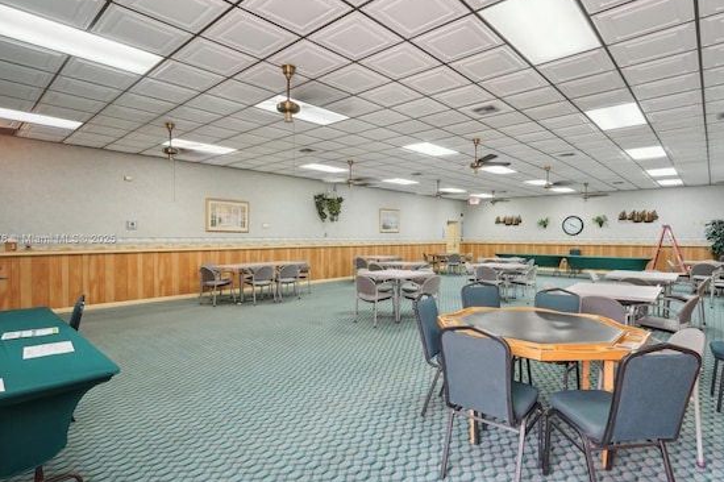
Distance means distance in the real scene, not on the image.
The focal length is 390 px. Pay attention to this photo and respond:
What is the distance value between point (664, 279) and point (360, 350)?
4.63 m

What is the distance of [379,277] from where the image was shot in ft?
22.3

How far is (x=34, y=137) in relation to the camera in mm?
7012

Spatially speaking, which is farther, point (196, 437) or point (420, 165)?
point (420, 165)

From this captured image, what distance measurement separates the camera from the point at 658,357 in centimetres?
175

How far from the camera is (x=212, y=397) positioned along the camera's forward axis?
3481 millimetres

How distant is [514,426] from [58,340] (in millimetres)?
2769

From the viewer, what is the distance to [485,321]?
9.43 ft

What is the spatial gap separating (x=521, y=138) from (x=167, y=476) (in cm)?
696

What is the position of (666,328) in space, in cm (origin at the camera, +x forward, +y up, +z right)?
(396, -90, 315)

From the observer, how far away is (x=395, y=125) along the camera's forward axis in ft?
20.4

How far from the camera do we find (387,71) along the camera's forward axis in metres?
4.20

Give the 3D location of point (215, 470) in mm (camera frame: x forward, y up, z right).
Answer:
(2399, -1406, -897)

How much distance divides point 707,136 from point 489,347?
24.4 ft

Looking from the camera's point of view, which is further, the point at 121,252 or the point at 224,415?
the point at 121,252

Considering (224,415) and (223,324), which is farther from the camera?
(223,324)

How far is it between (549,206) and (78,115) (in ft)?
52.8

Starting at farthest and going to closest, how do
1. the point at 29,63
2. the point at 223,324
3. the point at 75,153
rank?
1. the point at 75,153
2. the point at 223,324
3. the point at 29,63

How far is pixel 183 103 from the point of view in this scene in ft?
17.1

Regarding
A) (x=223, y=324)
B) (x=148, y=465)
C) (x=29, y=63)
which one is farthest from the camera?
(x=223, y=324)

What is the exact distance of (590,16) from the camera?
308 cm

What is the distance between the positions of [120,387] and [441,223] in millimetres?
15277

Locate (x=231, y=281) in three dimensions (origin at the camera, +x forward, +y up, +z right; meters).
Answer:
(8.26, -0.85, -2.76)
